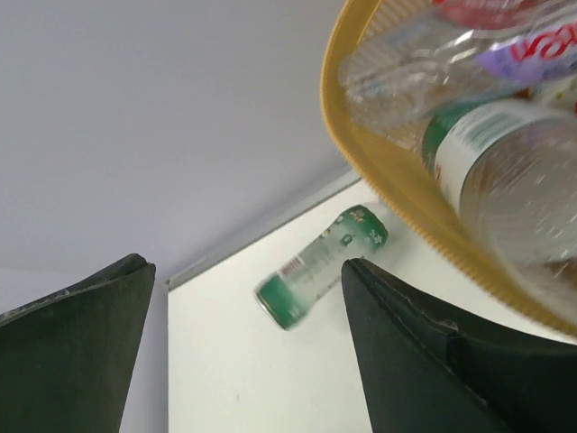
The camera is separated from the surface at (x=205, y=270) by 86.5 cm.
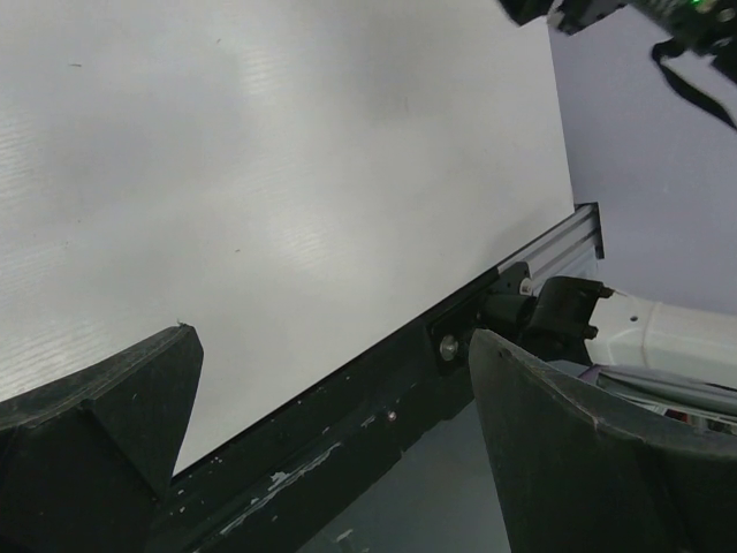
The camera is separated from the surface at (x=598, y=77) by 72.0 cm.
